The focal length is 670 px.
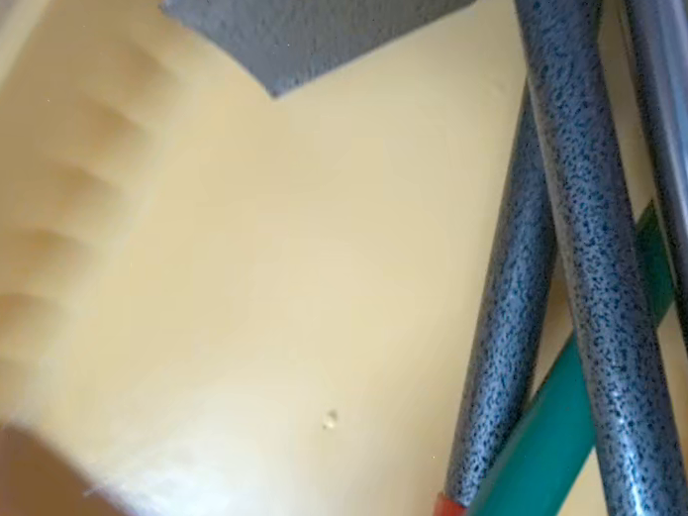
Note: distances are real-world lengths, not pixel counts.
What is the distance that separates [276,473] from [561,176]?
5.99 inches

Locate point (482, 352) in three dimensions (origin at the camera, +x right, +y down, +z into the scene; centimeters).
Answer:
(4.2, 2.5, 19.1)

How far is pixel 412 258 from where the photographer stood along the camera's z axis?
251 mm

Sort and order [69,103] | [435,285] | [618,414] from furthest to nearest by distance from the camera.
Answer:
[435,285]
[69,103]
[618,414]

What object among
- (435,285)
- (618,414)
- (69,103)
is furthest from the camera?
(435,285)

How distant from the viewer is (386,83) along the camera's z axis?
254 mm

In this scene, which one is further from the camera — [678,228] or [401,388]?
[401,388]

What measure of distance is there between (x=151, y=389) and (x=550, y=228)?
0.156 m

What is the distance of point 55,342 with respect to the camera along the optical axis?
10.10 inches

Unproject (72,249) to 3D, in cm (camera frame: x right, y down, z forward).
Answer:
(-8.8, -0.4, 24.3)

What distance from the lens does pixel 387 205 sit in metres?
0.253

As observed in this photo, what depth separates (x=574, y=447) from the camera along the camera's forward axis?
0.179 meters

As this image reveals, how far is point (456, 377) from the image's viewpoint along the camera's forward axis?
0.812 ft

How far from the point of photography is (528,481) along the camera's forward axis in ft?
0.577

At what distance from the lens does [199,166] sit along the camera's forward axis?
0.260 m

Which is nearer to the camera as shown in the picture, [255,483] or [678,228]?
[678,228]

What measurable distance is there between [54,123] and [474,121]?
140 mm

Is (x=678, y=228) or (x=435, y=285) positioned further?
(x=435, y=285)

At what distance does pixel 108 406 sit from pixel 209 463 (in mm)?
41

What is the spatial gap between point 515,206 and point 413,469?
0.348 feet

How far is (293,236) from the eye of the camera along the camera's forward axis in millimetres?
256

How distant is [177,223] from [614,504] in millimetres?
179

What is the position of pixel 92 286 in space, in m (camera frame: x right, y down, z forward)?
(-0.086, 0.009, 0.257)
